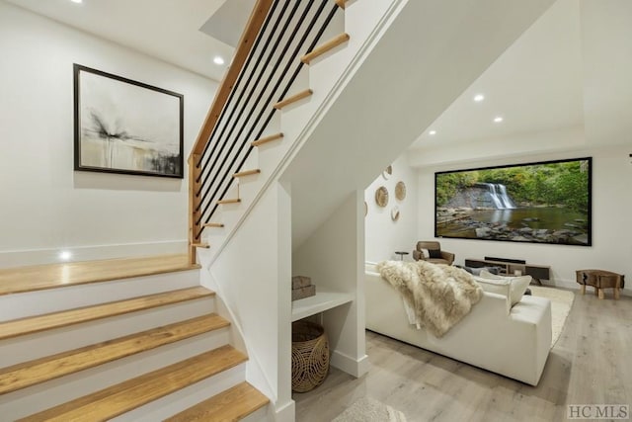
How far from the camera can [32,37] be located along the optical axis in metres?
2.46

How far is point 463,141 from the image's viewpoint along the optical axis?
5.91 metres

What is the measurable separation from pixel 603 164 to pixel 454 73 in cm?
542

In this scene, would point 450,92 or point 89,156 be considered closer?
point 450,92

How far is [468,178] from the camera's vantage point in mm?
6371

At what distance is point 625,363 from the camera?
2.44m

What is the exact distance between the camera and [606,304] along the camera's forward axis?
4.07 meters

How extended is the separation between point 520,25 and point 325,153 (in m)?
1.21

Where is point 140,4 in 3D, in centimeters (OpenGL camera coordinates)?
(-145, 170, -227)

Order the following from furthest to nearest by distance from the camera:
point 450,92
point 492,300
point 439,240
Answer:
1. point 439,240
2. point 492,300
3. point 450,92

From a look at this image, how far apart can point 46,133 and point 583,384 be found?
16.4 feet

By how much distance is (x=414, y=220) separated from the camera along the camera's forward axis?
23.2 feet

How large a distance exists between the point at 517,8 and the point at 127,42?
3.38m

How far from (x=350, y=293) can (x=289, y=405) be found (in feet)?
3.05

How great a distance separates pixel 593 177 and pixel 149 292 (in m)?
7.00

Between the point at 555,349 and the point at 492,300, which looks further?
the point at 555,349

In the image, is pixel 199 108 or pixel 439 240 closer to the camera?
pixel 199 108

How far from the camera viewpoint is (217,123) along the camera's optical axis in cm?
212

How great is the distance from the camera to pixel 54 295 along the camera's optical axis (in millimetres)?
1715

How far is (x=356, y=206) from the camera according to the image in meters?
2.30

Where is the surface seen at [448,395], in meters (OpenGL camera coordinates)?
(0.97, -1.35, -2.01)

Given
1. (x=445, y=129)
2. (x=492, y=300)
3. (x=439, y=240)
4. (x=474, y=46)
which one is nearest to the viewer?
(x=474, y=46)

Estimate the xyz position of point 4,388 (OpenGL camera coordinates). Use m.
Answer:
(-1.41, -0.80, -1.24)
